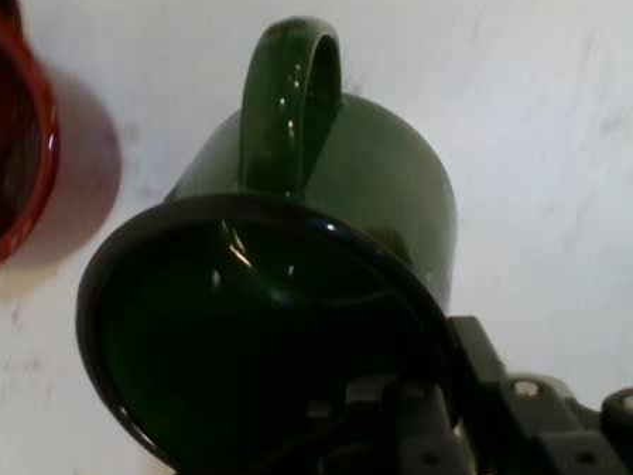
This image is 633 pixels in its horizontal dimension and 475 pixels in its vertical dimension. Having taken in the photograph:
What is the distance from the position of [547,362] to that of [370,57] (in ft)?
0.453

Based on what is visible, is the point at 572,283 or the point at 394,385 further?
the point at 572,283

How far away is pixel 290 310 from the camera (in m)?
0.222

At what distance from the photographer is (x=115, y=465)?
350 mm

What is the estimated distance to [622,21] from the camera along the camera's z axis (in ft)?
1.096

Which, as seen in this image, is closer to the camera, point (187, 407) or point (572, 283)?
point (187, 407)

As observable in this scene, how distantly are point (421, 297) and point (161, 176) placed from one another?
20.9 cm

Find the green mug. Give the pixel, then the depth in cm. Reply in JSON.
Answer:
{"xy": [298, 260], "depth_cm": 21.9}

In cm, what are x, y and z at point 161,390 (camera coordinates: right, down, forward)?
(-3.7, 3.7, 20.6)

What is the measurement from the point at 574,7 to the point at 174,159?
0.168 m

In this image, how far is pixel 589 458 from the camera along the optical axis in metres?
0.112

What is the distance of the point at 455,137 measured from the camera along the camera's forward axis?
13.34 inches

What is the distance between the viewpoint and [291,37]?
16.5cm

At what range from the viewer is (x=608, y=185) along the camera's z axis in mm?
334

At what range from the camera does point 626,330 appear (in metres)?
0.334

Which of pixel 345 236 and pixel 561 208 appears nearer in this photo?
pixel 345 236

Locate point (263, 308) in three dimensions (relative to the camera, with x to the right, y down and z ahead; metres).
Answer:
(-0.014, 0.019, 0.221)

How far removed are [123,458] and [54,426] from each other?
1.25 inches
